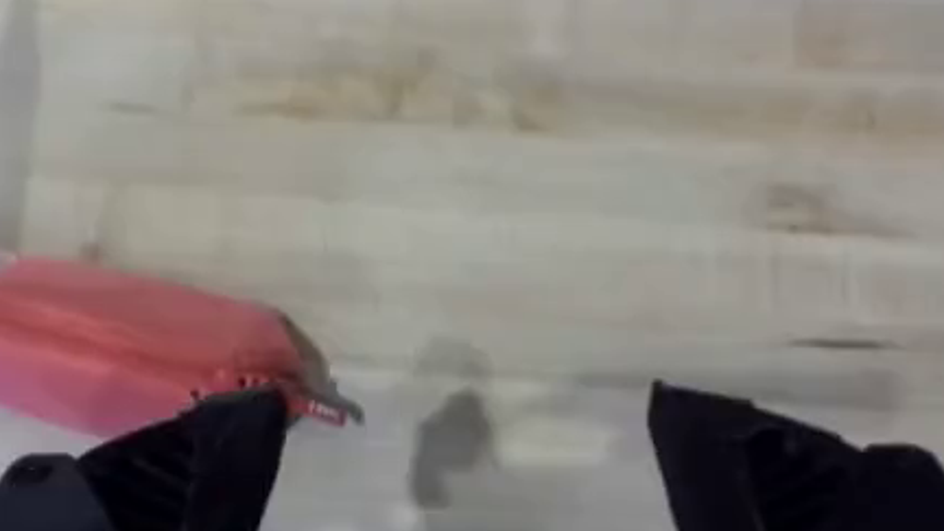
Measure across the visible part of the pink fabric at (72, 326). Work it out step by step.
Physical size ≈ 8.0 cm
Opposite edges: (52, 421), (86, 265)
Size in the image = sqrt((86 - 52)^2 + (421 - 265)^2) = 160 px
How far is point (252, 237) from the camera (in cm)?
44.0
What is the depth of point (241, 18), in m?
0.45
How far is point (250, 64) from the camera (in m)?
0.45
